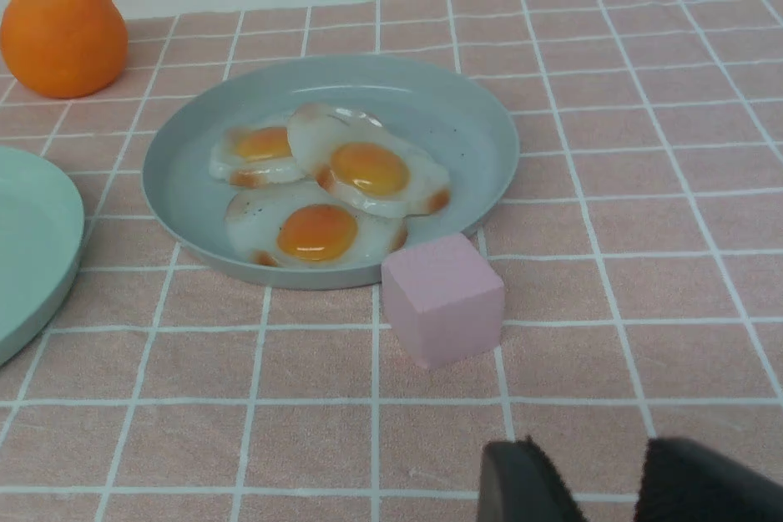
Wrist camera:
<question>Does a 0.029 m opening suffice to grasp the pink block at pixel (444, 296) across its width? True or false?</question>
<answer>false</answer>
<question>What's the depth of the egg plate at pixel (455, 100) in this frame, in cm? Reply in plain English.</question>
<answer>In camera coordinates, the egg plate at pixel (455, 100) has a depth of 41.8 cm.</answer>
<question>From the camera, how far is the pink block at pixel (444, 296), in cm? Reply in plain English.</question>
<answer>Looking through the camera, the pink block at pixel (444, 296) is about 27.6 cm away.</answer>
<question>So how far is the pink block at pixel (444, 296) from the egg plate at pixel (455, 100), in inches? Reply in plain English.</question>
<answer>The real-world distance between the pink block at pixel (444, 296) and the egg plate at pixel (455, 100) is approximately 7.2 in.</answer>
